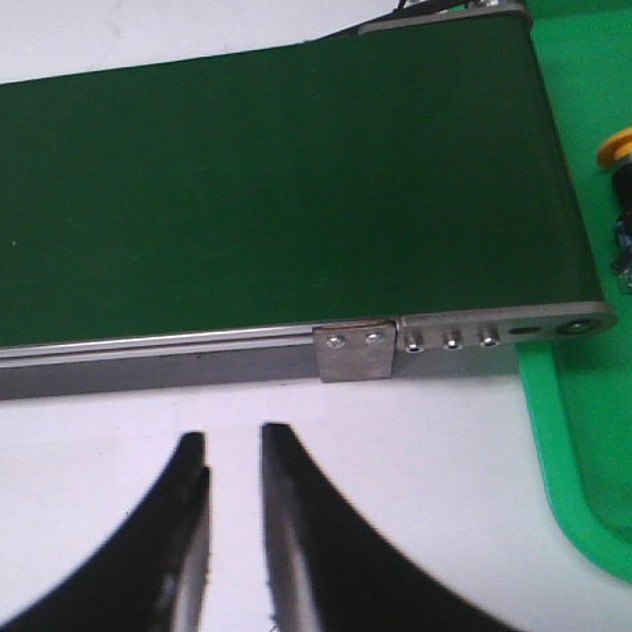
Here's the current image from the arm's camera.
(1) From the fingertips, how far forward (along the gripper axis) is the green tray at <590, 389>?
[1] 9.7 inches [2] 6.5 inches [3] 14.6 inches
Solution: [2] 6.5 inches
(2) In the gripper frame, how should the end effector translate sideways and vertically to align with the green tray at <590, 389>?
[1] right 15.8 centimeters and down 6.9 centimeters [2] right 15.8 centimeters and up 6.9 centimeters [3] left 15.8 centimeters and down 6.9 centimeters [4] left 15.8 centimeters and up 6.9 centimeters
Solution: [1] right 15.8 centimeters and down 6.9 centimeters
